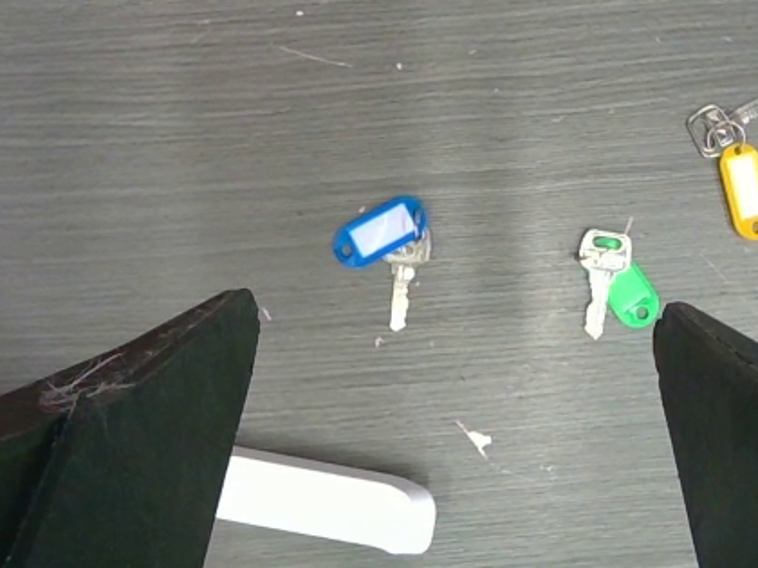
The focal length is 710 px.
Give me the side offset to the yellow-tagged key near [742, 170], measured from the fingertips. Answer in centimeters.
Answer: Right by 13.8 cm.
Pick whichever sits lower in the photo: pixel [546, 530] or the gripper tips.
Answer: Pixel [546, 530].
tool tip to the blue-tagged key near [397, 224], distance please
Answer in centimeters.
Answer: 19.6 cm.
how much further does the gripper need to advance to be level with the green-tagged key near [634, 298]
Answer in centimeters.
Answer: 11.2 cm.
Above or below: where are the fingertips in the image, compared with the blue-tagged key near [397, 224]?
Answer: Below.
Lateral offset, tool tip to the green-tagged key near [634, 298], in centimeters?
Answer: Right by 8.5 cm.
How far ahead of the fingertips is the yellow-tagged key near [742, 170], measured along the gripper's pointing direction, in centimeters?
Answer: 16.0 cm.
